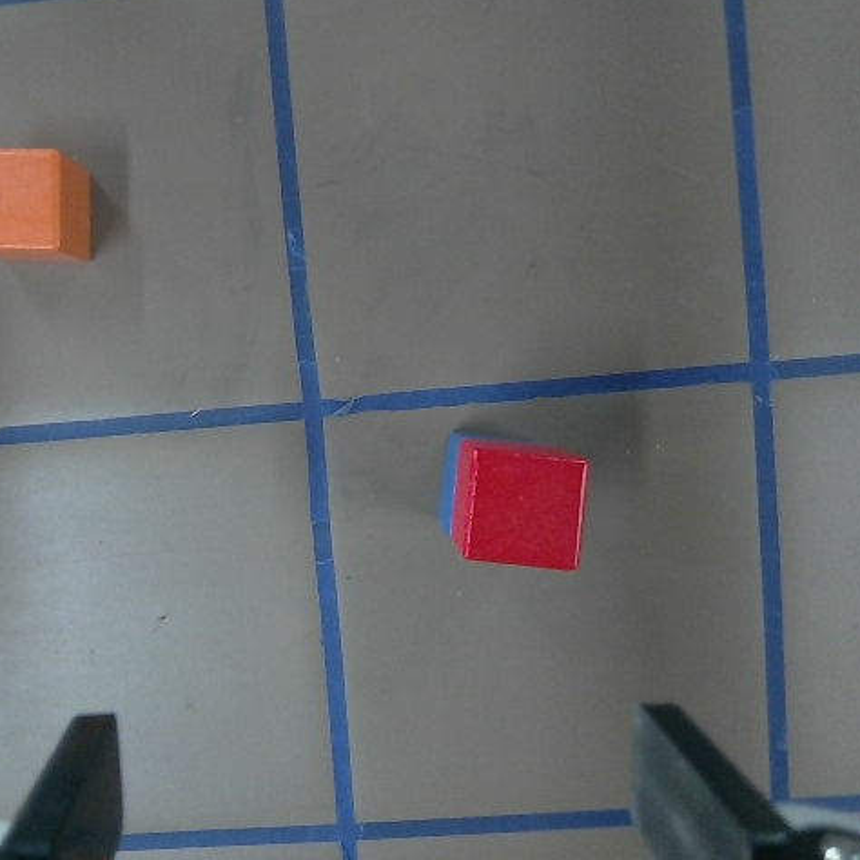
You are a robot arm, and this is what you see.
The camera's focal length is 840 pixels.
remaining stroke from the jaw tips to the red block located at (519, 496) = 20.2 centimeters
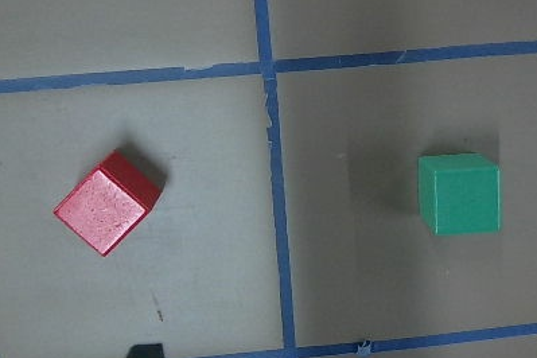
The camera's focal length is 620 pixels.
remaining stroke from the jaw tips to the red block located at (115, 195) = 27.4 centimeters
